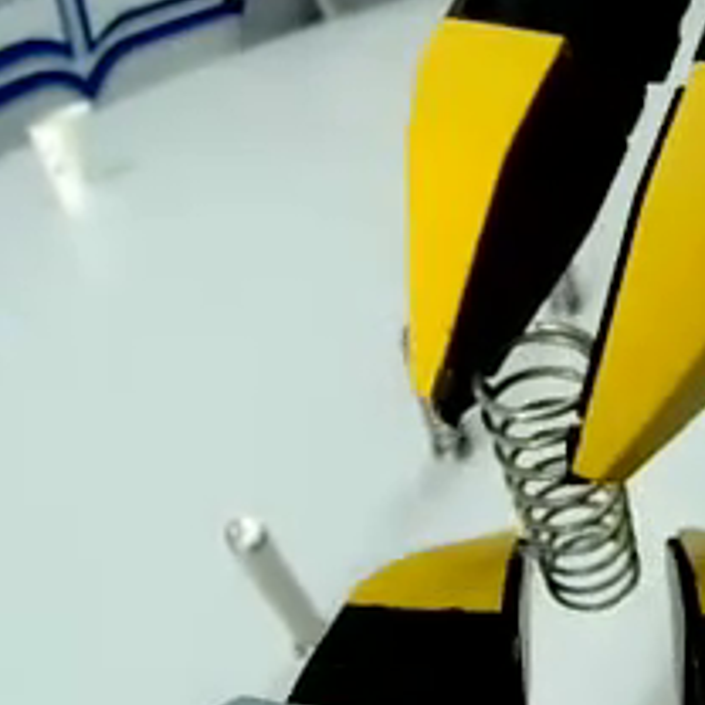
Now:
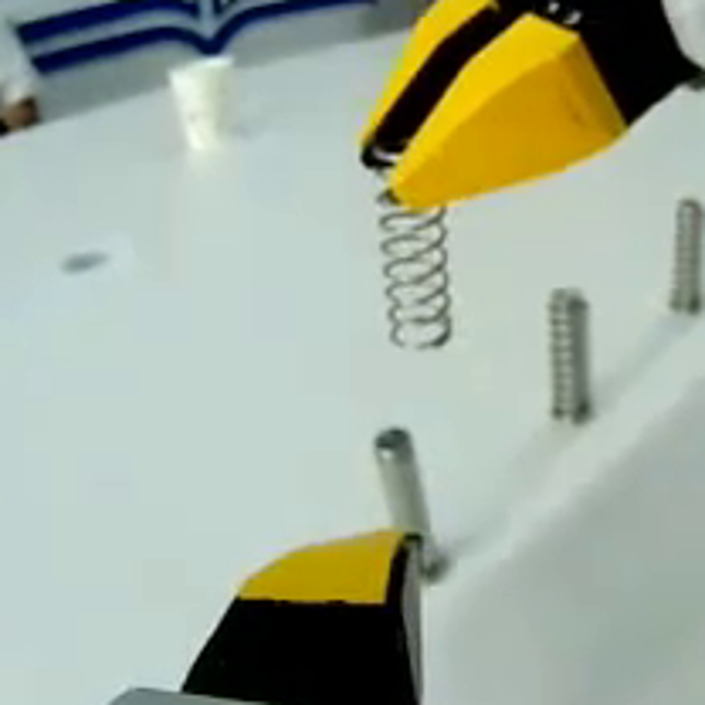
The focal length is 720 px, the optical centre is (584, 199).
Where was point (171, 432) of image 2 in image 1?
[61, 522]
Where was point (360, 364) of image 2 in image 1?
[240, 412]
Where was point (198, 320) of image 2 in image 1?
[77, 394]
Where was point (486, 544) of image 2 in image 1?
hidden
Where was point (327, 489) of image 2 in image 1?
[214, 565]
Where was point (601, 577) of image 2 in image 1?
hidden
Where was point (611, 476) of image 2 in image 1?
[500, 511]
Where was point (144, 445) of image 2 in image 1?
[38, 541]
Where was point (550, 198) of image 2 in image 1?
hidden
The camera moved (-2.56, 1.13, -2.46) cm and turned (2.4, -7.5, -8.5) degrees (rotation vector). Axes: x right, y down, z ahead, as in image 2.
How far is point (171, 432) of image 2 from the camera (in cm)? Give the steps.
Match in image 1: (61, 522)
Lens distortion: too large to triangulate
Depth by eye: about 26.6 cm
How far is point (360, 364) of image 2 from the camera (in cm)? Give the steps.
Match in image 1: (240, 412)
Lens distortion: too large to triangulate
Depth by eye: about 32.3 cm
